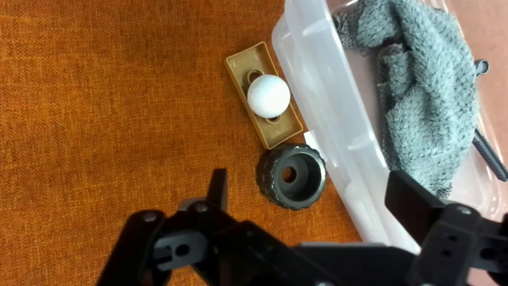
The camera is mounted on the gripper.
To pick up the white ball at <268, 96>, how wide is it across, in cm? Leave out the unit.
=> 3.6
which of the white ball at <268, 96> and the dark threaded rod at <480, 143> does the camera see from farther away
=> dark threaded rod
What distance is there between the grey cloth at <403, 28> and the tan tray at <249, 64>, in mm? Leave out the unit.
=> 145
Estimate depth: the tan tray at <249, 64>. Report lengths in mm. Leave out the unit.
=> 265
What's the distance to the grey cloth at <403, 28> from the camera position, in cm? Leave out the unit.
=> 26.8
